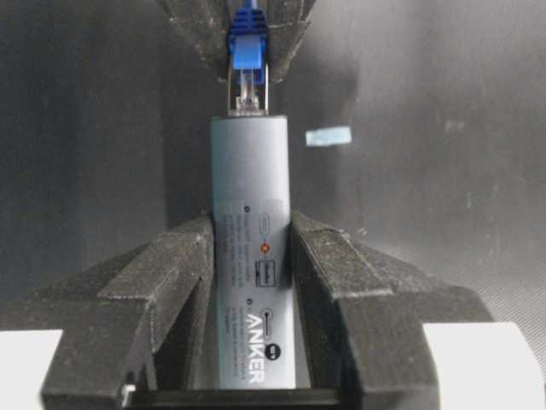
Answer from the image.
camera-to-hub at pixel 252,214 distance ... 0.152m
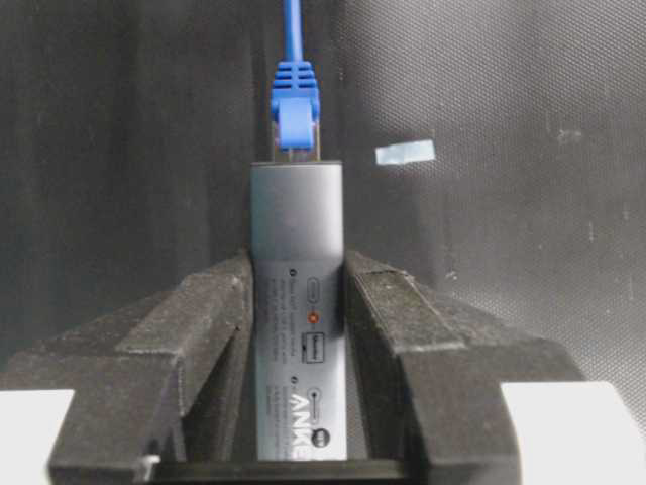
camera-to-surface at 36,291 distance ... 0.193m
